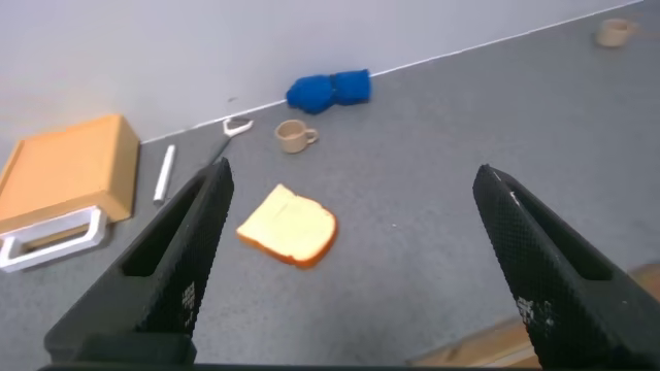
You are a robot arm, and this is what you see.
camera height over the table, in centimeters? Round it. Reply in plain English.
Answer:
It's 42 cm up.
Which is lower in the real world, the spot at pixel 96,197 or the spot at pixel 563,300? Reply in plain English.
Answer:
It's the spot at pixel 96,197.
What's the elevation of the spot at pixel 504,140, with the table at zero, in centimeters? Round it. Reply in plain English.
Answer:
Its height is 0 cm.
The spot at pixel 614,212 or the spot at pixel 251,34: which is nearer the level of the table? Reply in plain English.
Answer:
It's the spot at pixel 614,212.
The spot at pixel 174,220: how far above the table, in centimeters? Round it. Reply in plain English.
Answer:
Its height is 35 cm.
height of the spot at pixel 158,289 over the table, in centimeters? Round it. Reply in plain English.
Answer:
Its height is 36 cm.
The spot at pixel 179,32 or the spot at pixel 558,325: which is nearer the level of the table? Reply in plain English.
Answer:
The spot at pixel 179,32 is lower.
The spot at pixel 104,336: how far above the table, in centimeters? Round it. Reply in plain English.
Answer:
Its height is 36 cm.
